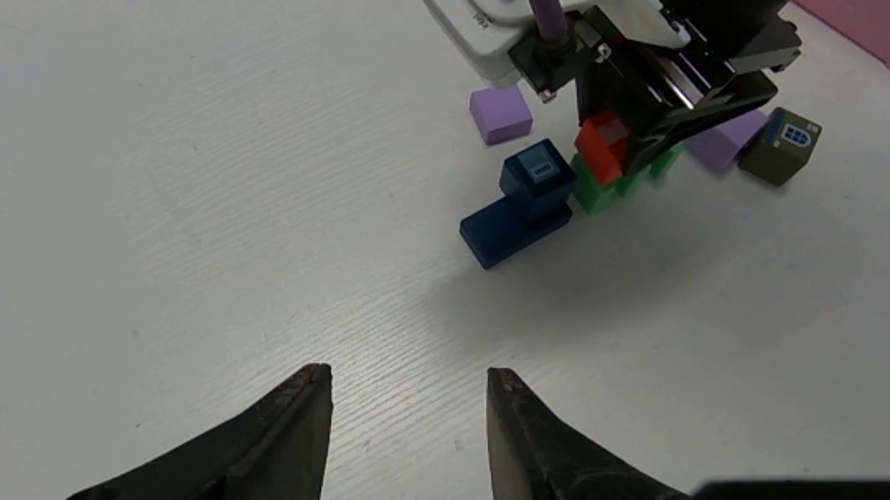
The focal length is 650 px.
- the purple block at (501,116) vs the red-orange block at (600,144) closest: The red-orange block
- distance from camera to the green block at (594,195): 37.1 cm
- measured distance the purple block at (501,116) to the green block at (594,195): 7.5 cm
